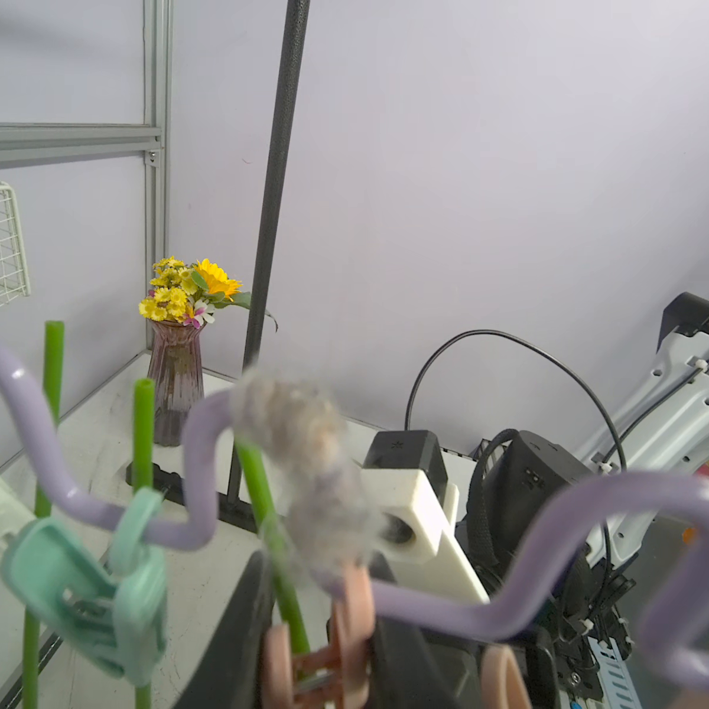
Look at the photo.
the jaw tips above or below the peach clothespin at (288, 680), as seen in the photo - above
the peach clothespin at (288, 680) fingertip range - 0.037 m
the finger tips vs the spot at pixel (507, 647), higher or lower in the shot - higher
